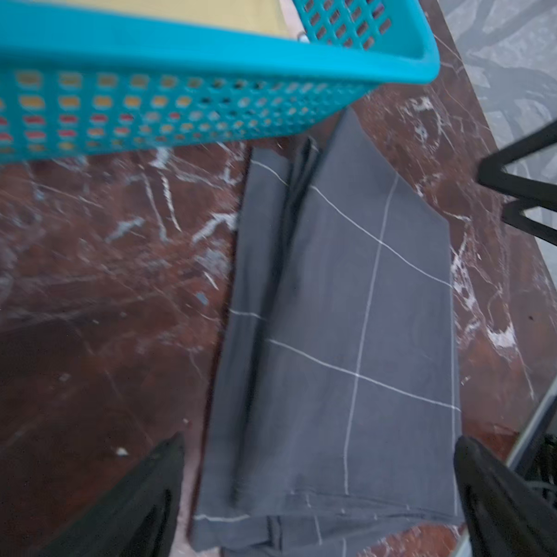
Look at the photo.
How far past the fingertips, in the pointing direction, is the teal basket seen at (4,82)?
4.4 centimetres
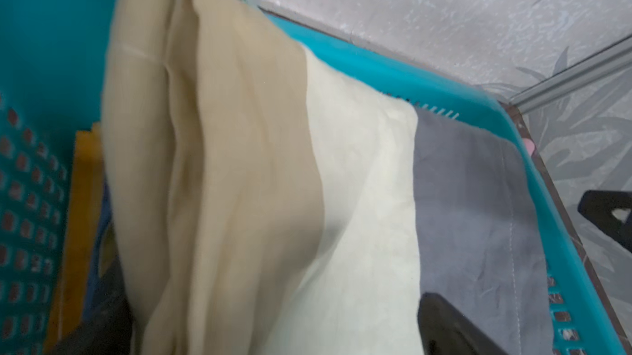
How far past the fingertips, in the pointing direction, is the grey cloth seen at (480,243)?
8.0 centimetres
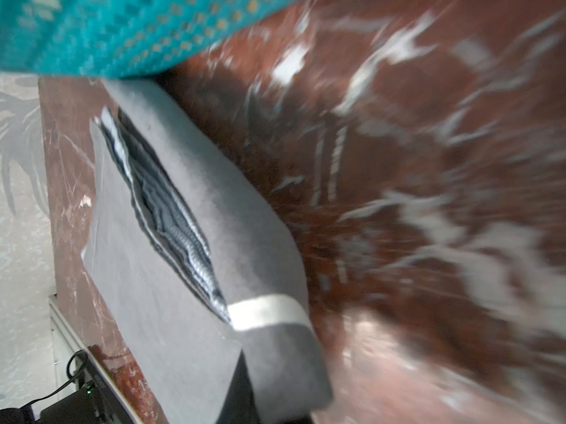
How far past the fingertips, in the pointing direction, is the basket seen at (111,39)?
8.5 centimetres
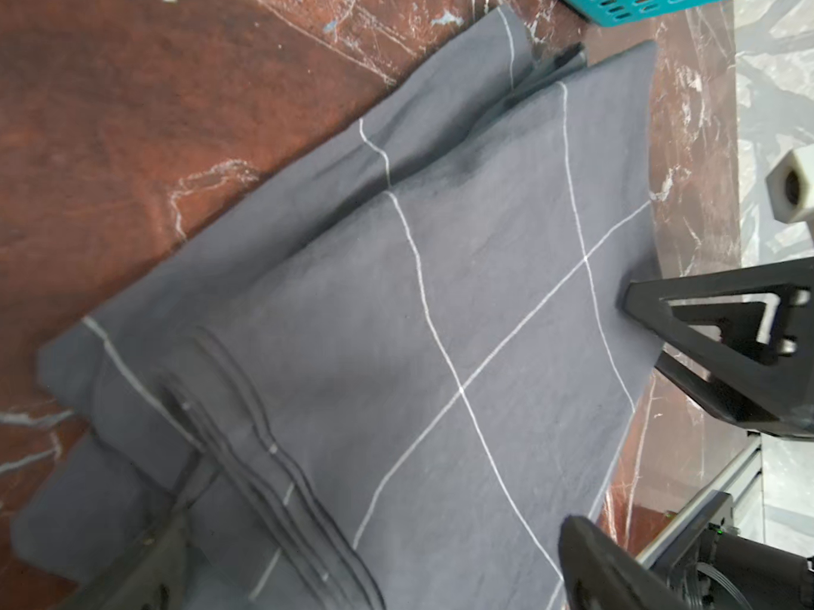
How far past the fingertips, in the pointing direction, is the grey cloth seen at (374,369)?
4.5 centimetres
